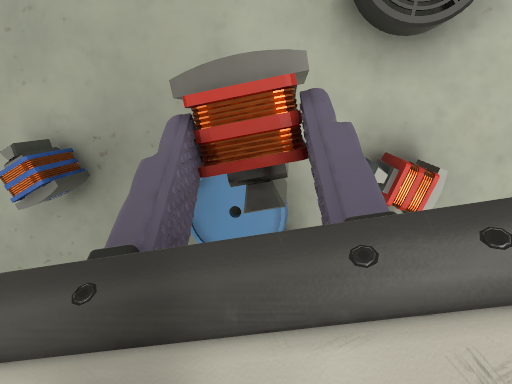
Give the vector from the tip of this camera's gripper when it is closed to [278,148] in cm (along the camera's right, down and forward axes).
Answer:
(1.1, 1.2, -1.6)

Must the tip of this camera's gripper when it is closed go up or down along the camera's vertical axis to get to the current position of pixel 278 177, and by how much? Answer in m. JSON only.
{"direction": "down", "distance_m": 0.023}

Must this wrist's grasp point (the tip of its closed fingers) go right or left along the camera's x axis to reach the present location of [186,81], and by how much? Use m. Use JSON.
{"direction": "left", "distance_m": 0.024}

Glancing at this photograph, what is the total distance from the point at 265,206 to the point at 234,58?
0.059m

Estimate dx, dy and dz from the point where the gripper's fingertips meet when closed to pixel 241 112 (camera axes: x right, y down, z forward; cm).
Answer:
(-0.3, -0.1, -1.7)

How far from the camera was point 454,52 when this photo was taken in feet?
1.193

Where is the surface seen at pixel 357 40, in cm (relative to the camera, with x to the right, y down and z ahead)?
(10.4, -15.6, 37.0)

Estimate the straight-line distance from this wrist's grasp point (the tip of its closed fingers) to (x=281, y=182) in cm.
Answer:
3.9

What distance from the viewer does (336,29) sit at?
0.370 meters

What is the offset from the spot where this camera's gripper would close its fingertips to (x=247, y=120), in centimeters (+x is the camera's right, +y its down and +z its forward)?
(0.0, 0.2, -1.8)

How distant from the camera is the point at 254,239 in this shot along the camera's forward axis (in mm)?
68

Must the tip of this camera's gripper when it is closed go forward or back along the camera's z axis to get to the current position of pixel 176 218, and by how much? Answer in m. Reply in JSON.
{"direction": "back", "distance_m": 0.042}

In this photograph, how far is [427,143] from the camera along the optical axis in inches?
15.18

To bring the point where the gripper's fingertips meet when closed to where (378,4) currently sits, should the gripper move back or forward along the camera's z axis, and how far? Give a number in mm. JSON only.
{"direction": "forward", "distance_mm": 174}

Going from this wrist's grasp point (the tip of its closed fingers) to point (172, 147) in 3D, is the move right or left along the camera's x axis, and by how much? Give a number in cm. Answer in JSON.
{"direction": "left", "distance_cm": 2.7}

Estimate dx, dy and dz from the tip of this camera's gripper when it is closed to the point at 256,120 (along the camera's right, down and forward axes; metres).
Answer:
(0.003, 0.002, -0.018)

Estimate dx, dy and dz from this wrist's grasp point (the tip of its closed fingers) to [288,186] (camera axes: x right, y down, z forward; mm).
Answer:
(40, 22, 261)

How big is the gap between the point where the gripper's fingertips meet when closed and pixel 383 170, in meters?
0.216

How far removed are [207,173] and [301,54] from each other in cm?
5.7

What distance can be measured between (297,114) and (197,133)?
38 millimetres
